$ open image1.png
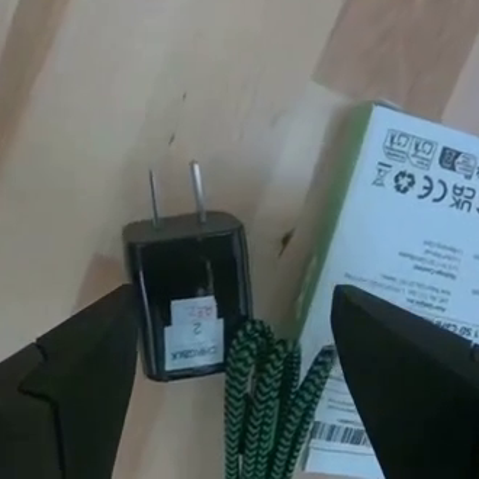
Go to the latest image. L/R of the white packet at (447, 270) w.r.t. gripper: Right
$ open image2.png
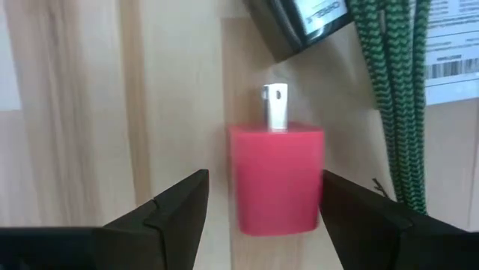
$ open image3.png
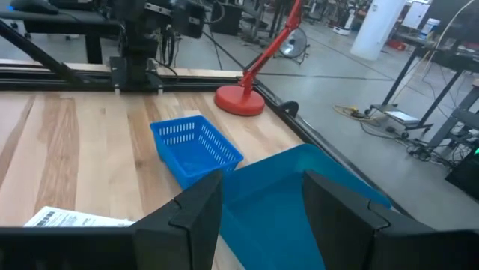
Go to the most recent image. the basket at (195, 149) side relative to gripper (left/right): Left
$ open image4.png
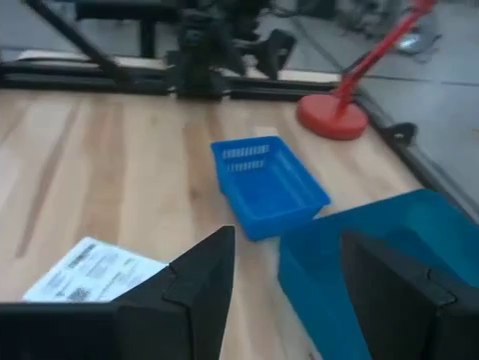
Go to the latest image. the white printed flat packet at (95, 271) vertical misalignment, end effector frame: Down 13.1 centimetres
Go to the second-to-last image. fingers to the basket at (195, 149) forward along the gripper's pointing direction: 36.8 centimetres
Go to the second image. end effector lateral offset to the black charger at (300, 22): Right 0.9 centimetres
